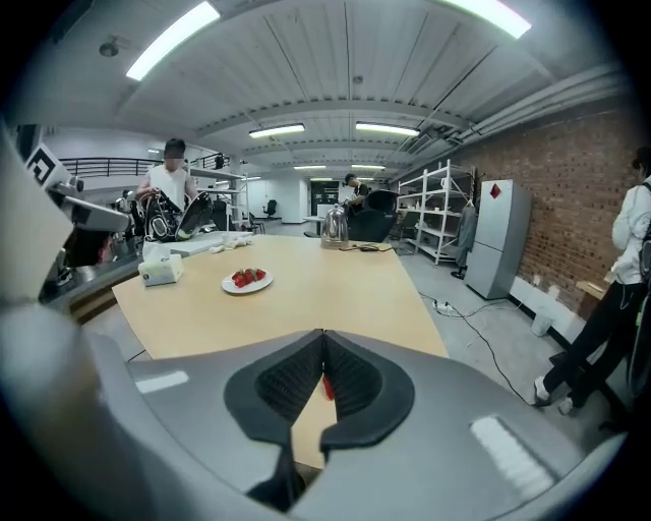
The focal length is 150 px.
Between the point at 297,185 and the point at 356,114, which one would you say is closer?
the point at 356,114

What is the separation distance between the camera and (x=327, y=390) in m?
0.165

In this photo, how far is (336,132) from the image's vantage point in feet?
10.514

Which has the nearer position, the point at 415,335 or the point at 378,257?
the point at 415,335

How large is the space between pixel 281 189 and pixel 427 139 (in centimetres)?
457.6

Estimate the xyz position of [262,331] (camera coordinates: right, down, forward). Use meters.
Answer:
(-0.119, 0.143, 0.261)

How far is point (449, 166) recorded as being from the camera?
205.3cm

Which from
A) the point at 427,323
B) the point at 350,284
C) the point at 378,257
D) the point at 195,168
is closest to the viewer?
the point at 427,323

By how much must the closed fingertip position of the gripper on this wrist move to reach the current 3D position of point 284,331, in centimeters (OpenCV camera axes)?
(-7.1, 8.9, 16.0)

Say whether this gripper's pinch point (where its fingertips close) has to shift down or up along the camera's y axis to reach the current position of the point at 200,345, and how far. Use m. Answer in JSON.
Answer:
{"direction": "down", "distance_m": 0.106}

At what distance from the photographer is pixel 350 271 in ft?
1.784

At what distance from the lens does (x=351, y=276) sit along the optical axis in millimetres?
504

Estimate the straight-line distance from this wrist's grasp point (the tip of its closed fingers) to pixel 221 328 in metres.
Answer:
0.264

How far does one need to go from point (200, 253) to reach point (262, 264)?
42.0 centimetres

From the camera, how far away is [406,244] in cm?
421.4

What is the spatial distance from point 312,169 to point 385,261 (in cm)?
514.4

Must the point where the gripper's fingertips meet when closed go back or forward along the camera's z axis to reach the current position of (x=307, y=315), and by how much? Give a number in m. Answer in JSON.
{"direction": "forward", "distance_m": 0.206}

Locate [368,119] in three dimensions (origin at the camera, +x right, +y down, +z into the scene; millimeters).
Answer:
(868, -2774, 2483)

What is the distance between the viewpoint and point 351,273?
528 millimetres

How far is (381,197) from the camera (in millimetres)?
974

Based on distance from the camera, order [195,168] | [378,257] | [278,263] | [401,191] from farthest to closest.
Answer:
[401,191] > [195,168] > [378,257] > [278,263]

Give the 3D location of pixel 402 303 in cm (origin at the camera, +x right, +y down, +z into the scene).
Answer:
(19.0, 12.1, 35.2)

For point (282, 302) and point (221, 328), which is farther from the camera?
point (282, 302)

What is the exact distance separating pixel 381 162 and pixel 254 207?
483.1 centimetres

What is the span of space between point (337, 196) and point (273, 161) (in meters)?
2.671

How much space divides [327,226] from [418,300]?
1.854 ft

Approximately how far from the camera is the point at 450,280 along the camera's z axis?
203.4 centimetres
